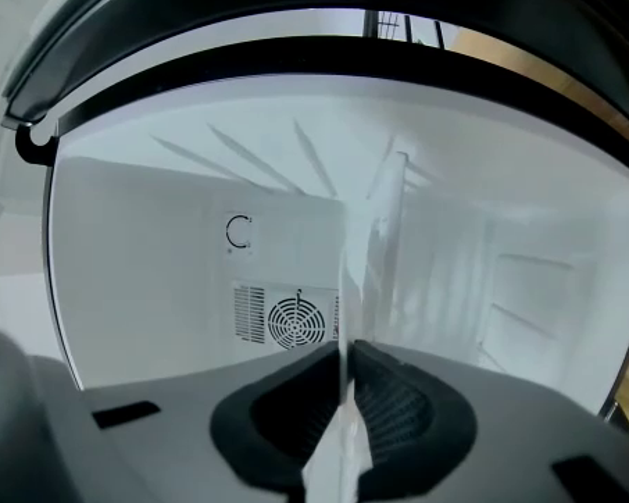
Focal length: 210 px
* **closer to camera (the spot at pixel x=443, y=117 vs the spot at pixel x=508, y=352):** the spot at pixel x=443, y=117
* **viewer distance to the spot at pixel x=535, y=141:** 5.0 cm
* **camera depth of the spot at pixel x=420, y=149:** 8.5 cm
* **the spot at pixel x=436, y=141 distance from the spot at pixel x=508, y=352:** 24.3 cm
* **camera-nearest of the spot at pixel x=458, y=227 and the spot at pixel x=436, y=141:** the spot at pixel x=436, y=141
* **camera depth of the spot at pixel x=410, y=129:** 7.1 cm
